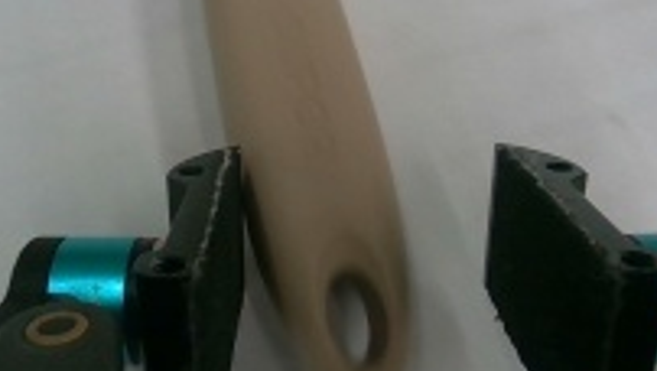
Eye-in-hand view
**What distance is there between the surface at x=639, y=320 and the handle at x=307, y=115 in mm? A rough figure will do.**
52 millimetres.

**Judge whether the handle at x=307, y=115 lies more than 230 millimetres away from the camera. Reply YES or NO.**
NO.

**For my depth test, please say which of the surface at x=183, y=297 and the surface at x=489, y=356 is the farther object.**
The surface at x=489, y=356.

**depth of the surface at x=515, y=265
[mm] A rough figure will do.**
87 millimetres.

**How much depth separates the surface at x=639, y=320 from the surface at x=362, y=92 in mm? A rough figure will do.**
39 millimetres.

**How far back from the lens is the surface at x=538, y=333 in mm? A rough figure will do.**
82 millimetres.

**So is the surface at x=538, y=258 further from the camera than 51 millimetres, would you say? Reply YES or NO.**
YES.

